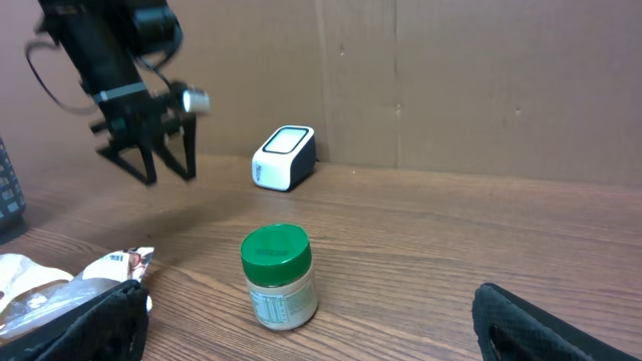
I need to center on the green-lidded jar at (275, 247). Shift left or right? Answer in a sentence.
I'm going with left.
How much reach is still needed along the approach axis to get level with the green-lidded jar at (275, 247)? Answer in a sentence.
The green-lidded jar at (275, 247) is 7.0 in ahead.
